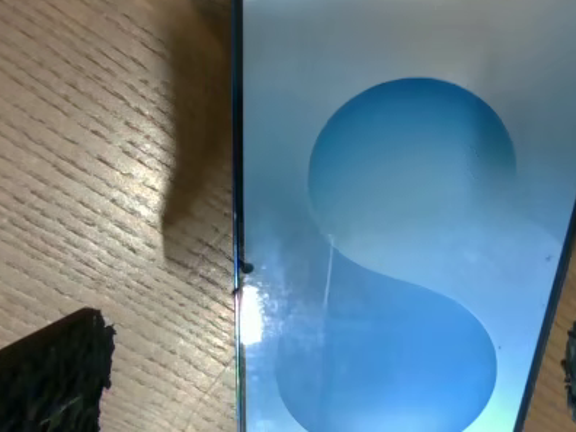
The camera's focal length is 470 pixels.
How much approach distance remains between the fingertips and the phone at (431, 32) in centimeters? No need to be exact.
2cm

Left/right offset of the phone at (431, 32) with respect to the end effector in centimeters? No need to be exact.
Right: 2cm

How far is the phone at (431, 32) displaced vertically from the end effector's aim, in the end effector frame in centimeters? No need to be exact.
Up: 6cm

